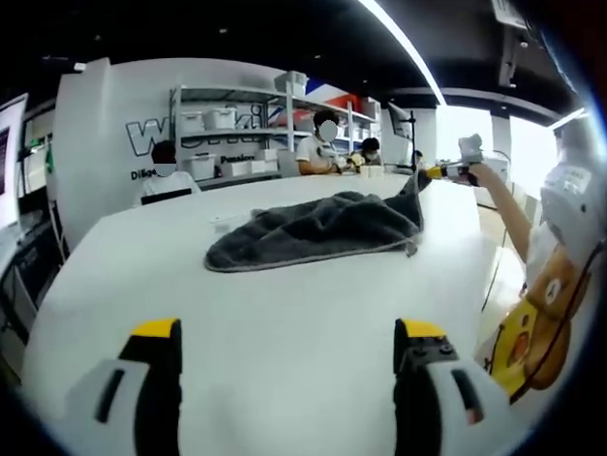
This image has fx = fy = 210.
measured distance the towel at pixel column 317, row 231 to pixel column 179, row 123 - 2.42 meters
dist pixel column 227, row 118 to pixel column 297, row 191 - 1.71 meters
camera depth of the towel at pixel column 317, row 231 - 0.36 meters
